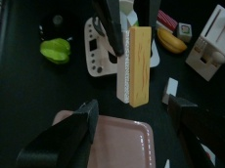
### What's the 3D distance the green toy at pixel (56, 50) to the tray at pixel (108, 157)?
A: 4.9 inches
B: 18.2 inches
C: 2.5 inches
D: 9.4 inches
D

### Seen from the camera, which is farther off, the tray at pixel (108, 157) or the banana at pixel (174, 40)?
A: the tray
B: the banana
B

### Estimate how far from the lens the green toy at pixel (56, 50) is.
A: 23.9 inches
B: 15.4 inches
C: 9.9 inches
B

### What's the real length of the green toy at pixel (56, 50), longest dimension?
A: 2.9 inches
B: 1.8 inches
C: 4.8 inches
D: 7.9 inches
A

